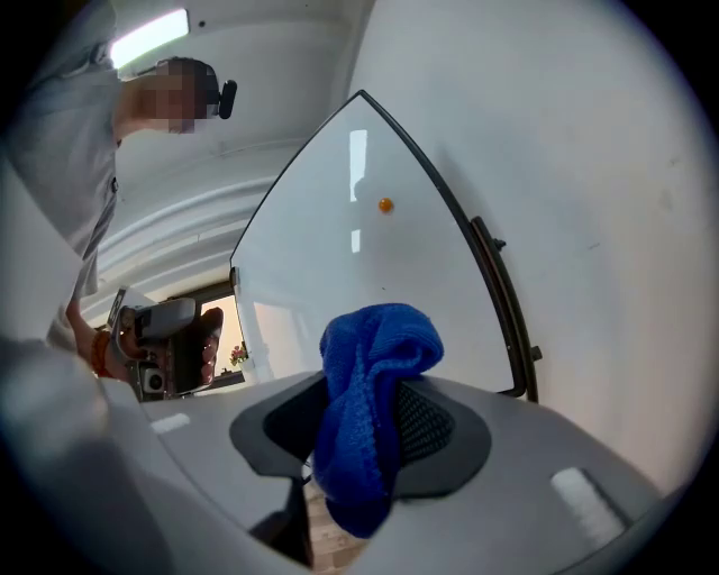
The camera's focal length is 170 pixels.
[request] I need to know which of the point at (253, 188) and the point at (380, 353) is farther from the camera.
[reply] the point at (253, 188)
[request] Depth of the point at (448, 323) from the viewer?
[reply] 11.7 inches
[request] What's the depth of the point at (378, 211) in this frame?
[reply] 14.8 inches
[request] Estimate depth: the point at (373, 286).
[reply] 15.3 inches
